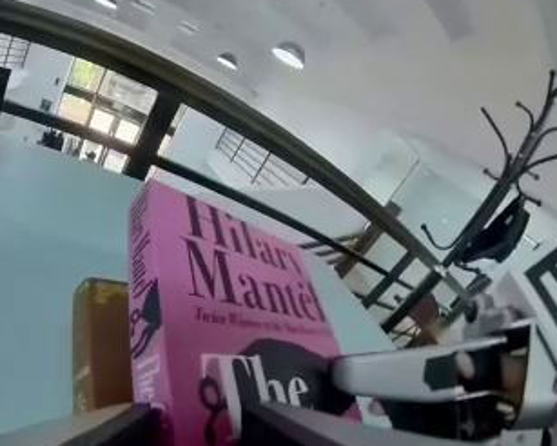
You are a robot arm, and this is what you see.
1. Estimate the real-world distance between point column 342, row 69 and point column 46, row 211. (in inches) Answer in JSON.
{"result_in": 212.1}
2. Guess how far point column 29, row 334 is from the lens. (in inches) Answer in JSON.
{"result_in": 5.6}
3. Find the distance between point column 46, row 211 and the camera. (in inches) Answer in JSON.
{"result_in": 10.9}
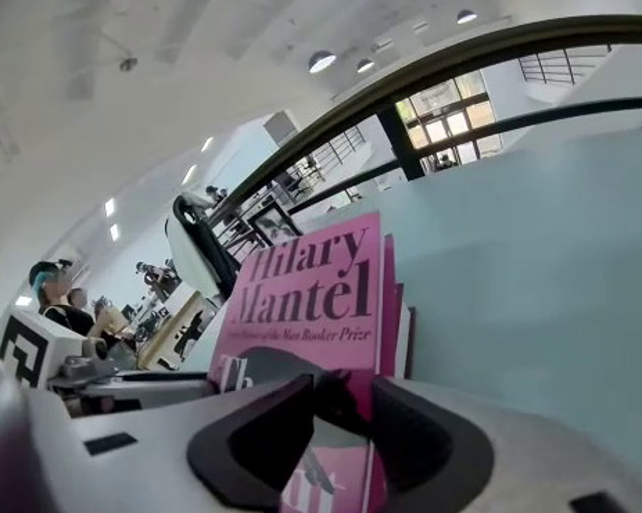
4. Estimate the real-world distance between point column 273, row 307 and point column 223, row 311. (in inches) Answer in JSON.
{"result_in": 21.7}
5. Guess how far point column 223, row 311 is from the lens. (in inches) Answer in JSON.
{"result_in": 24.3}
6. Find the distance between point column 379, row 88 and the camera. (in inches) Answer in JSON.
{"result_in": 18.7}
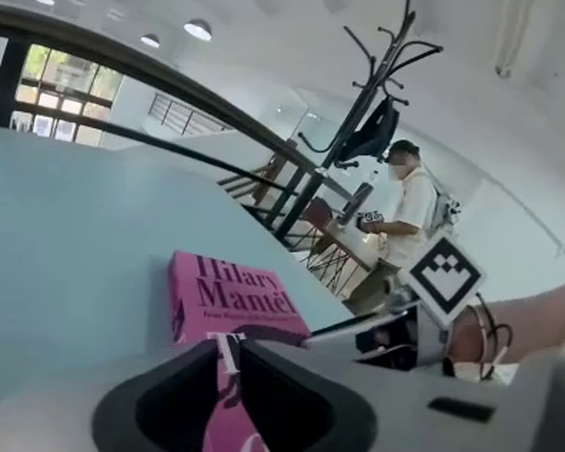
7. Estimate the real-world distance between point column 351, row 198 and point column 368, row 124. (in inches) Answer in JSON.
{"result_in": 69.1}
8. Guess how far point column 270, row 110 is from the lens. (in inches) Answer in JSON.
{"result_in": 158.6}
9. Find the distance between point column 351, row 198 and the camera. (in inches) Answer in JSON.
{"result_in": 96.7}
